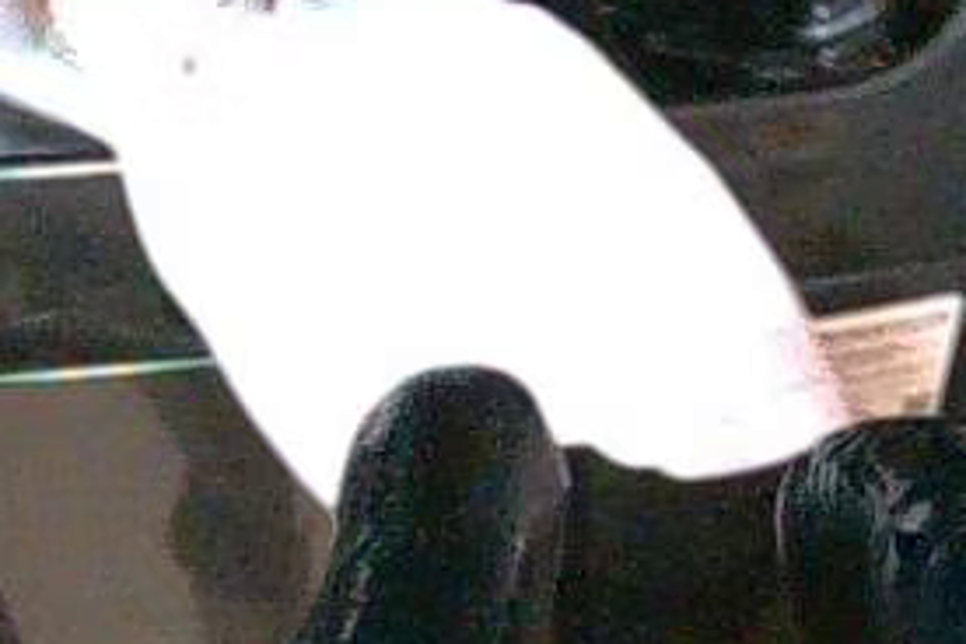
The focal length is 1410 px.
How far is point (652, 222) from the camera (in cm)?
27.3
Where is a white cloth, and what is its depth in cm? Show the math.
Position in the image: (390, 176)
Edges: (214, 356), (583, 40)
Size in pixels = √((583 - 214)² + (356 - 40)²) = 486 px
Physical size ≈ 9.7 cm
Depth = focal length × physical size / size in pixels = 1410 × 9.7 / 486 = 28.1 cm
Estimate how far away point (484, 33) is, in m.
0.280
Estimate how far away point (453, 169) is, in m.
0.274
